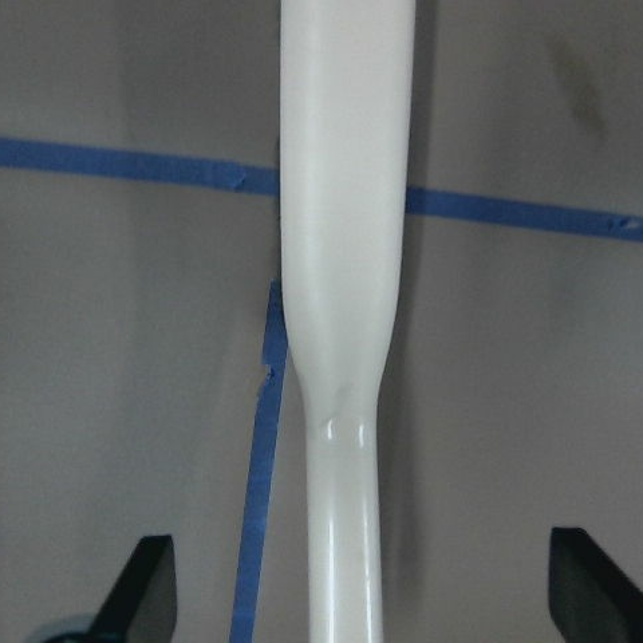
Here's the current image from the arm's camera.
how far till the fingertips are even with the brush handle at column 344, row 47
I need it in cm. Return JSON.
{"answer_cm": 5.0}
